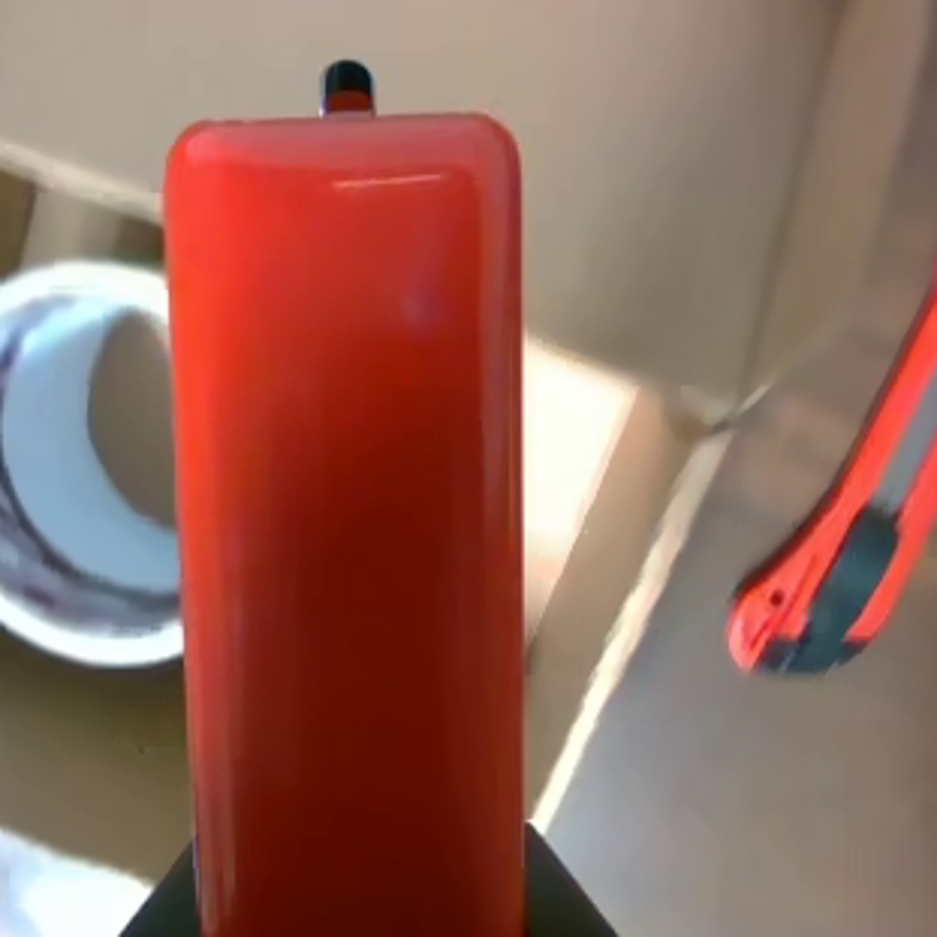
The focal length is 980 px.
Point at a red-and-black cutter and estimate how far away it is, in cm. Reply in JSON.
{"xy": [817, 598], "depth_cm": 26.3}
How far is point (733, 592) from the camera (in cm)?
27.8
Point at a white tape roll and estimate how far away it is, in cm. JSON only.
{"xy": [61, 555], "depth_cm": 25.0}
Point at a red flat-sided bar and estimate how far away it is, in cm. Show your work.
Pixel: (341, 215)
Edges: (184, 601), (519, 598)
Apparent size = √((519 − 184)² + (601 − 598)²) = 335 px
Actual size ≈ 2.2 cm
Depth = focal length × actual size ÷ apparent size = 980 × 2.2 ÷ 335 = 6.4 cm
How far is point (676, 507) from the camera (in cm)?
17.6
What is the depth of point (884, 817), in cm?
28.9
